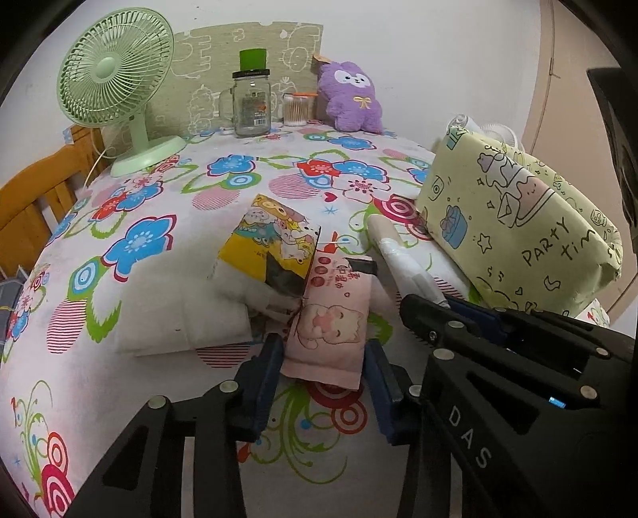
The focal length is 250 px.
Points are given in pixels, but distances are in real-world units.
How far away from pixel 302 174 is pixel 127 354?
10.19 inches

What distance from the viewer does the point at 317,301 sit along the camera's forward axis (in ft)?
0.445

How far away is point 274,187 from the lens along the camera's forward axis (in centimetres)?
25.2

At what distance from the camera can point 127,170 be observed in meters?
0.308

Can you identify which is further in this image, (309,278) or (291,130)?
(291,130)

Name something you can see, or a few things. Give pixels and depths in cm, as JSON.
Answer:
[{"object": "yellow cartoon packet", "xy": [271, 239], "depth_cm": 13.0}]

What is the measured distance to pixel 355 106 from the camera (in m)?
0.427

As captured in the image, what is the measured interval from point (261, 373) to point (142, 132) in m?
0.511

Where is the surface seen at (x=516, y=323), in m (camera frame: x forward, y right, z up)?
(0.090, 0.095, -0.022)

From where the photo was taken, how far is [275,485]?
0.258 feet

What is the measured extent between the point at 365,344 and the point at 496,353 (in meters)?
0.065

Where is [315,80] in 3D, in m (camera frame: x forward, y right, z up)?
(0.470, -0.015, 0.499)

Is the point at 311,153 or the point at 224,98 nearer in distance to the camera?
the point at 311,153

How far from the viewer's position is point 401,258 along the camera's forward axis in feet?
0.472

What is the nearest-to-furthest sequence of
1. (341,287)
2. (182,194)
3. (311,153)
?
(341,287)
(182,194)
(311,153)

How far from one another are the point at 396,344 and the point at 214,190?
243 millimetres

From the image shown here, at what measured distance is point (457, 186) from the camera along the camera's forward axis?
0.505 ft

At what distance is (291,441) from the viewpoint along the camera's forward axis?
0.311 feet
